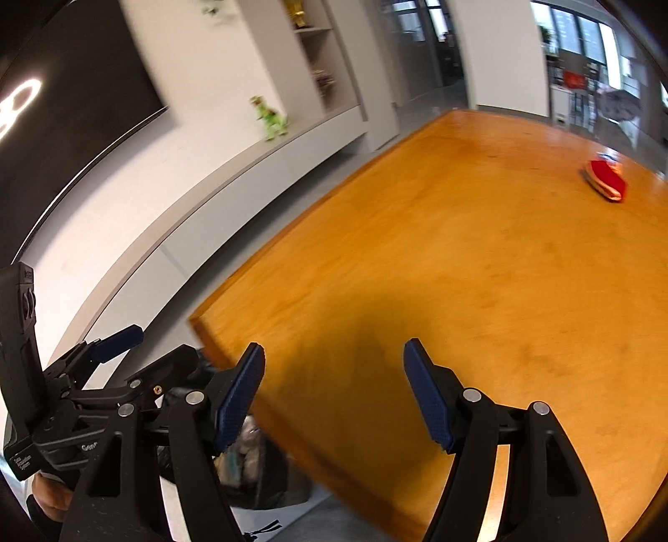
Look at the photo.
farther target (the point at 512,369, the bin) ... the bin
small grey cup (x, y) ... can't see any small grey cup
